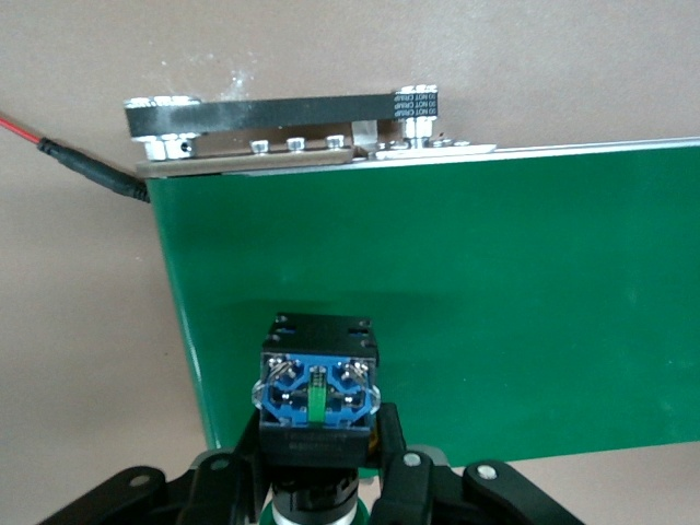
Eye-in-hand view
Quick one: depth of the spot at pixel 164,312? The depth is 24.6 cm.
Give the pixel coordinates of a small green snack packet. I can't tell, because I don't see any small green snack packet.
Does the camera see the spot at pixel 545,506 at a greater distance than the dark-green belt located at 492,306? No.
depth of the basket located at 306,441 I don't see any basket in this image.
